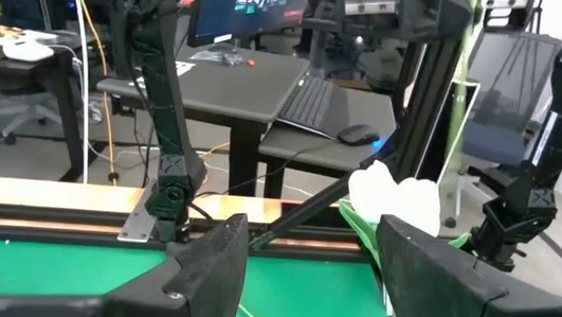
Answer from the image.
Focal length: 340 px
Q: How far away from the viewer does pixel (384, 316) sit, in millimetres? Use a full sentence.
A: In camera coordinates, pixel (384, 316) has a depth of 525 millimetres.
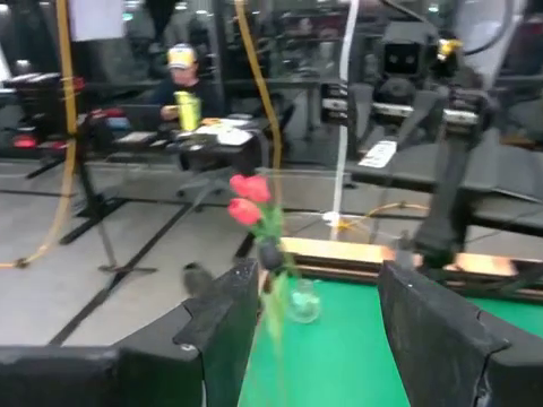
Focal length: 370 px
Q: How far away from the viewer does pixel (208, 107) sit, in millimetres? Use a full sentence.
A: In camera coordinates, pixel (208, 107) has a depth of 2953 millimetres.
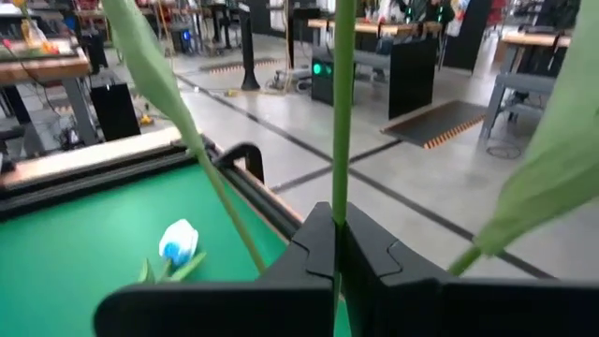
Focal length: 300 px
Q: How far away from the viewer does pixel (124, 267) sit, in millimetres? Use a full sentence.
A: In camera coordinates, pixel (124, 267) has a depth of 315 millimetres.
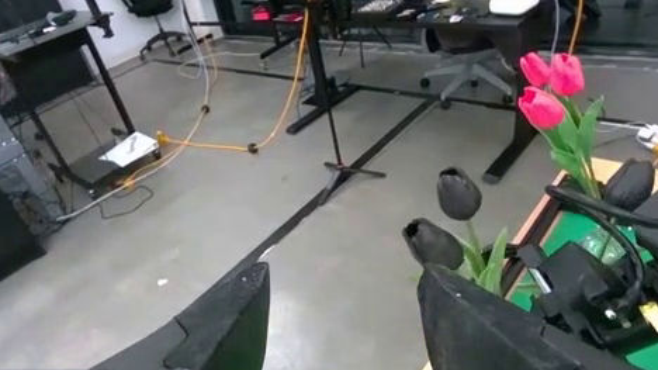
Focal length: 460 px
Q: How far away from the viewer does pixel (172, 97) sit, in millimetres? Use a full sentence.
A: In camera coordinates, pixel (172, 97) has a depth of 3888 millimetres.
